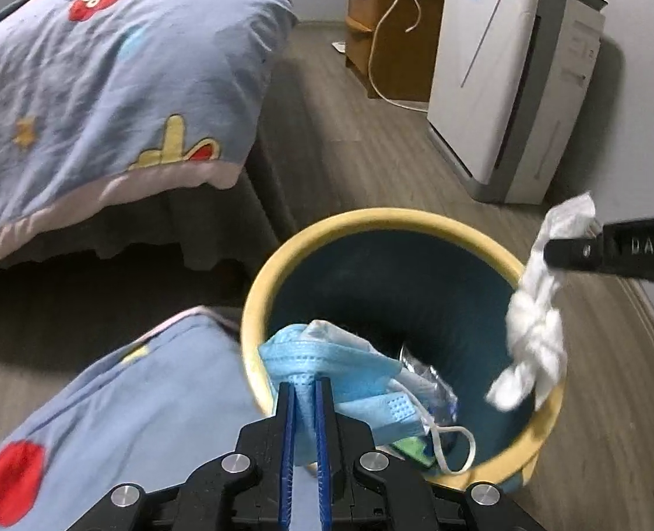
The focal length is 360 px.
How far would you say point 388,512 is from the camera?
0.189ft

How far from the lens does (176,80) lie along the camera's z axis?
234 millimetres

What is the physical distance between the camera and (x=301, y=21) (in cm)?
235.9

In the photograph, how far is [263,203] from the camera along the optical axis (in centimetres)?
47.4

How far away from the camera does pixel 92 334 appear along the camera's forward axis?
1.710 ft

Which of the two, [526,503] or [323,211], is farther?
[323,211]

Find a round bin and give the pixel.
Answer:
(252, 293)

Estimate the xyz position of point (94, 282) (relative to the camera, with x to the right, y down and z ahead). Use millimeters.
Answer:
(-451, 22, 595)

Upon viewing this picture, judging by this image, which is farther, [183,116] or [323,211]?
[323,211]

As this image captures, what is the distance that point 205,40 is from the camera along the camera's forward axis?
235mm

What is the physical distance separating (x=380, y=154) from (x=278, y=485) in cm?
96.2

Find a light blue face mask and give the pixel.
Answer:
[337,369]

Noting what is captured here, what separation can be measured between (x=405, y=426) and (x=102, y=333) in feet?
1.896

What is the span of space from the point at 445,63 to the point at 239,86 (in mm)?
826

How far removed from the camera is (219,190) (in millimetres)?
413

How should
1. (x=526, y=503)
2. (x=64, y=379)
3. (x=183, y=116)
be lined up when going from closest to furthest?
(x=183, y=116), (x=526, y=503), (x=64, y=379)

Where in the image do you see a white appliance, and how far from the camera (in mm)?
(512,95), 624 mm

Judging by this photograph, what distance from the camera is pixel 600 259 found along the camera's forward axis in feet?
0.458

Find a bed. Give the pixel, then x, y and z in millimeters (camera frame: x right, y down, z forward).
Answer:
(34, 112), at (-319, -184, 273)

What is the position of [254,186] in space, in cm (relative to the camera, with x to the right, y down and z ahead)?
(-9.2, -10.2, 44.8)

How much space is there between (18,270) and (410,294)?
83.1cm
